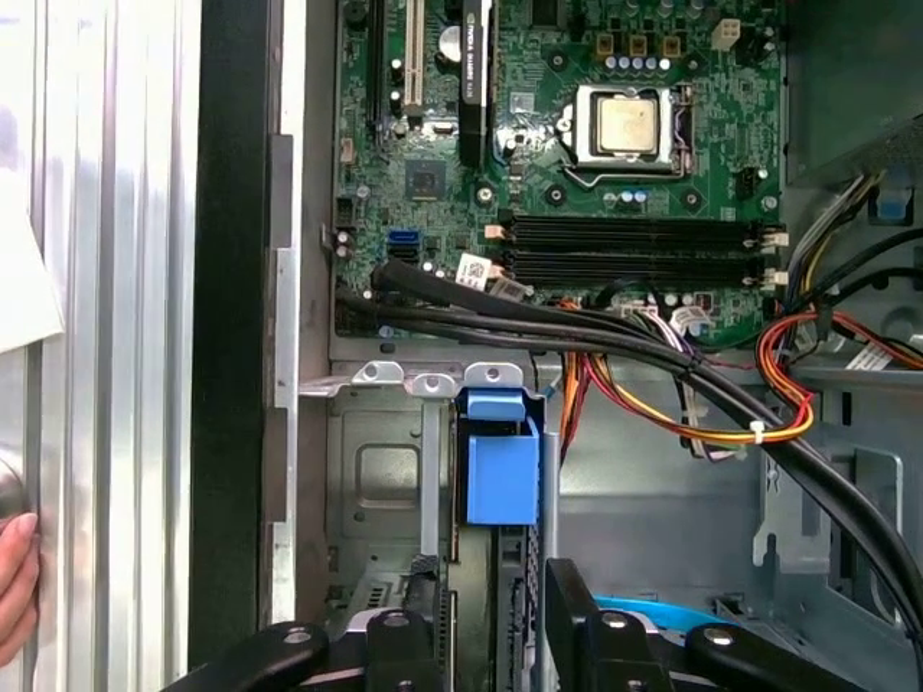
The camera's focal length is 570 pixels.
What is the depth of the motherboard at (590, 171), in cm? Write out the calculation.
Physical size ≈ 24.7 cm
Edges: (336, 171), (779, 171)
Size in pixels = 779 − 336 = 443 px
Distance = focal length × physical size ÷ size in pixels = 570 × 24.7 ÷ 443 = 31.8 cm
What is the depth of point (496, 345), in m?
0.244
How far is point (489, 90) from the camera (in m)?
0.257
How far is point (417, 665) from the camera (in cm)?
9.1
